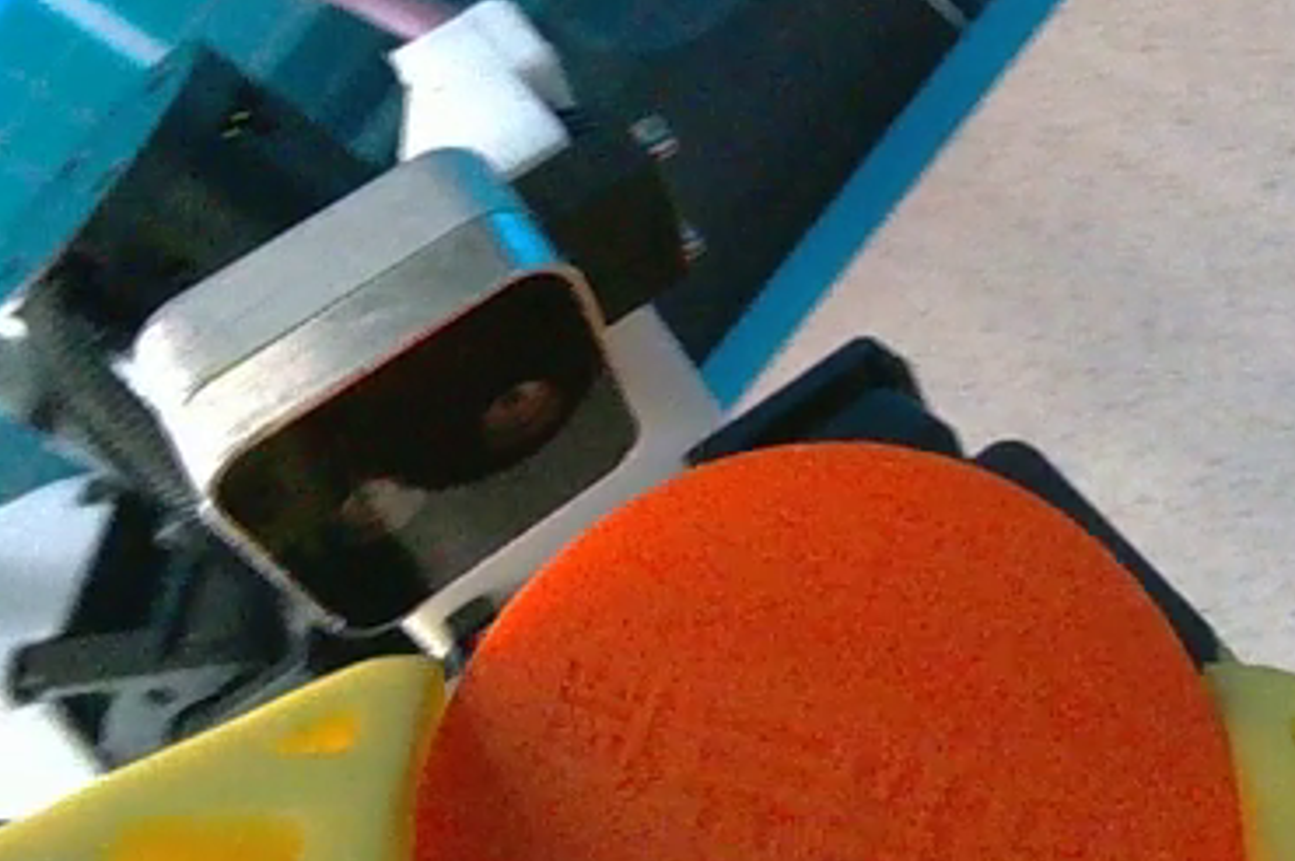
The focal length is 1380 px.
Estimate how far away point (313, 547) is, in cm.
14.3
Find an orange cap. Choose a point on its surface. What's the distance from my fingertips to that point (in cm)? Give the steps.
Where the fingertips would meet: at (833, 750), depth ≈ 9.3 cm
Orange cap: at (827, 768), depth ≈ 7.6 cm
Forward = object depth - fingertip depth = 7.6 - 9.3 = -1.7 cm
Right of the fingertips ≈ -0.1 cm
Down from the fingertips ≈ -0.5 cm
Distance = √(forward² + right² + down²) = √((-1.7)² + (-0.1)² + (-0.5)²) = 1.8 cm
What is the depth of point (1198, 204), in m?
0.602
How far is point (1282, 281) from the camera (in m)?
0.543
